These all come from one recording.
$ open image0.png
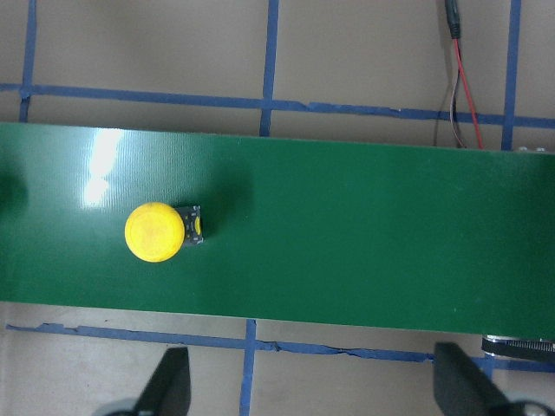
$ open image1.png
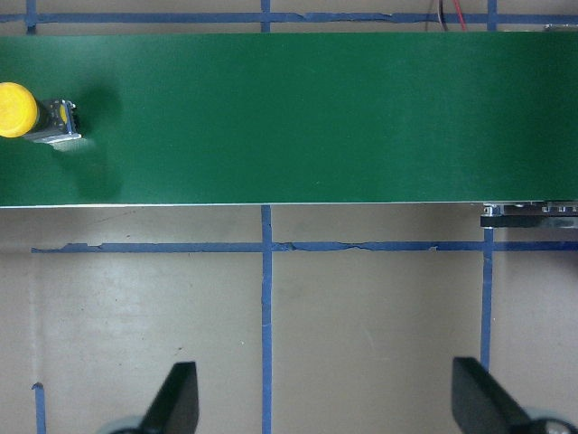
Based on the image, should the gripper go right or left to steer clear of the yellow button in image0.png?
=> right
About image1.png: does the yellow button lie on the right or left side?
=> left
